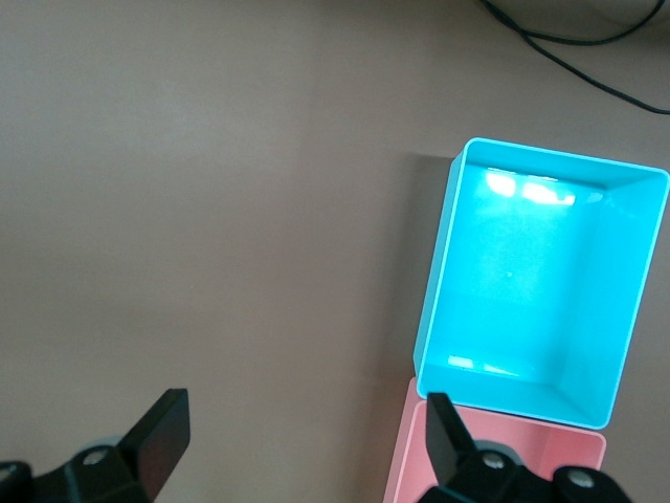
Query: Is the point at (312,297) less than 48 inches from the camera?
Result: Yes
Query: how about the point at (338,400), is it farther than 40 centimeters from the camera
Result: Yes
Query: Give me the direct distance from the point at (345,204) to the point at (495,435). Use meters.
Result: 0.410 meters
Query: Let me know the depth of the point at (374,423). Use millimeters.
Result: 609 millimeters
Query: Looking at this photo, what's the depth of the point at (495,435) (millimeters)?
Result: 602 millimeters
